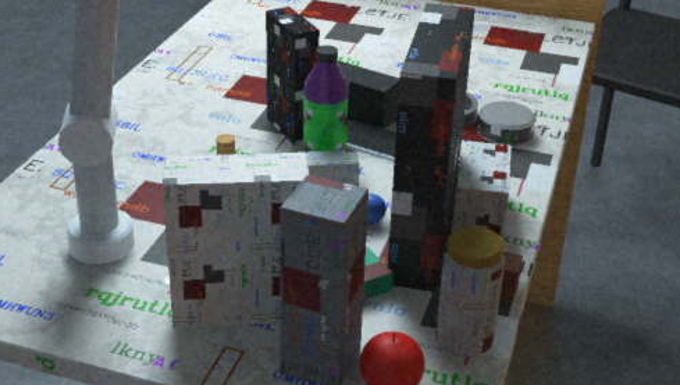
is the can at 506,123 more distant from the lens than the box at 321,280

Yep.

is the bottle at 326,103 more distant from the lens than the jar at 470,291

Yep.

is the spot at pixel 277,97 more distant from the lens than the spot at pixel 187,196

Yep.

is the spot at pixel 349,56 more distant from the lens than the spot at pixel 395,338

Yep.

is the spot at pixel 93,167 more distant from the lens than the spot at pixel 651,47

Nope.

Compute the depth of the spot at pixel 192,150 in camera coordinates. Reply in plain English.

Looks like 1.46 m.

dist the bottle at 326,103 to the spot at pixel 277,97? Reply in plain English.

That's roughly 0.14 m.

